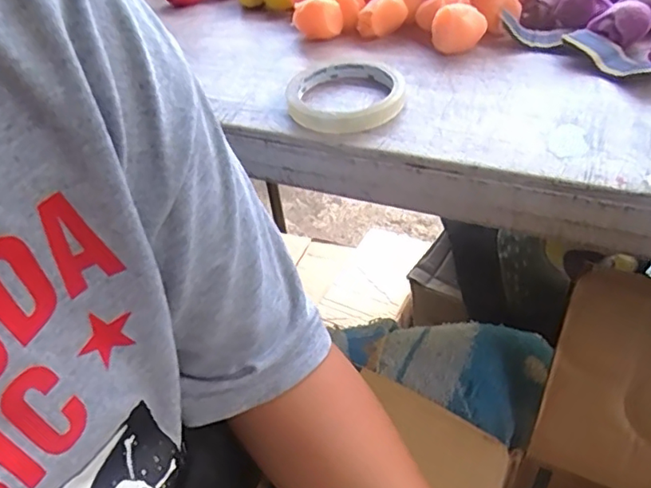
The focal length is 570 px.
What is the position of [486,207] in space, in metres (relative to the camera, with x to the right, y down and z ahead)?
(0.107, -0.024, 0.378)

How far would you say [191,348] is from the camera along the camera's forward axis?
295mm

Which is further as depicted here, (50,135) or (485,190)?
(485,190)

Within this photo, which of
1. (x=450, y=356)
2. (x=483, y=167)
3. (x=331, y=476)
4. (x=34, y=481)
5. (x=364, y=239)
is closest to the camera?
(x=34, y=481)

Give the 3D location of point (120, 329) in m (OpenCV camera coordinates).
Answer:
(-0.089, 0.037, 0.244)

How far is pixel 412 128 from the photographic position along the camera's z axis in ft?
1.320

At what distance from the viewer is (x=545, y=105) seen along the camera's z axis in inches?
15.99

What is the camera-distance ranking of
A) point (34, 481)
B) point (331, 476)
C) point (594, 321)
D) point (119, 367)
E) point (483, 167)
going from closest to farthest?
1. point (34, 481)
2. point (119, 367)
3. point (331, 476)
4. point (483, 167)
5. point (594, 321)

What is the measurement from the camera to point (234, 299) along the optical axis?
11.34 inches

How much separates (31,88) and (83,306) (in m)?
0.088

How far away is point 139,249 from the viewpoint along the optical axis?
0.744 feet

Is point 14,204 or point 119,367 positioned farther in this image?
point 119,367

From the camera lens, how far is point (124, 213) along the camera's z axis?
21.3 centimetres

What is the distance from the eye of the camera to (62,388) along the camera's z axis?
0.733 feet

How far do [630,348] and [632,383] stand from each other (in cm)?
2.5

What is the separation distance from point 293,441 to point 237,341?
7.5 centimetres

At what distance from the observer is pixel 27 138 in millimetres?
191

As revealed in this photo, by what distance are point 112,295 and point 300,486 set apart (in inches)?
6.97

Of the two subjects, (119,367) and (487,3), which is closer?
(119,367)

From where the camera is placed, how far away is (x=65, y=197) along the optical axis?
0.206m

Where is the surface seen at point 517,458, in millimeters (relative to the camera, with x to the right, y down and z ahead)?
(143, 160, 422)

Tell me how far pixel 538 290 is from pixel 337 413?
0.369m

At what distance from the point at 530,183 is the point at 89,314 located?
0.269 meters
